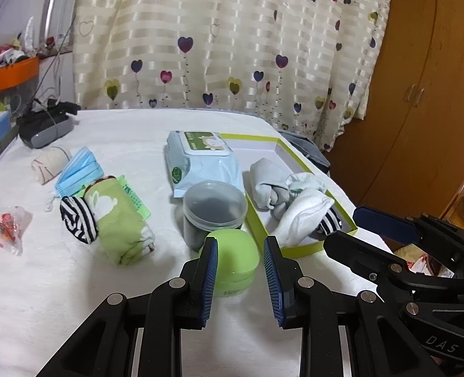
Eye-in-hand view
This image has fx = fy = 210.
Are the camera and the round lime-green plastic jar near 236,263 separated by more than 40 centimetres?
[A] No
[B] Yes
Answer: A
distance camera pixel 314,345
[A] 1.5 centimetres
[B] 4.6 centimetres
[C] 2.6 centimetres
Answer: B
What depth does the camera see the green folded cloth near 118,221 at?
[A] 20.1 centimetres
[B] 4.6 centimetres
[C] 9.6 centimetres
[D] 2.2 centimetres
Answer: A
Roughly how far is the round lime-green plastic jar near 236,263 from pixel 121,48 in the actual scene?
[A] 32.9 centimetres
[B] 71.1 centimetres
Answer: B
